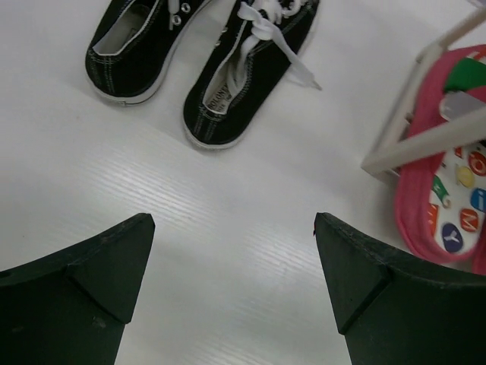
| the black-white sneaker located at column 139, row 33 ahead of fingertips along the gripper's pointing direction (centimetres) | 15.5 |
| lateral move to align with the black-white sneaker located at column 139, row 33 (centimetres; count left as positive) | 7.6 |
